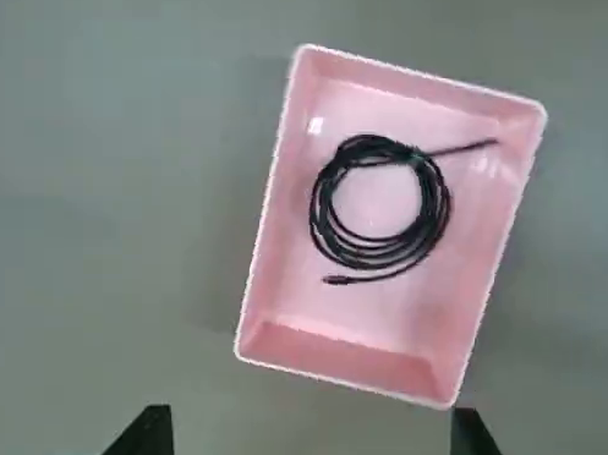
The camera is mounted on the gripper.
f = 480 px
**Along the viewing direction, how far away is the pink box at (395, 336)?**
23.8 inches.

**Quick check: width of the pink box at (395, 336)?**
9.8 inches or so.

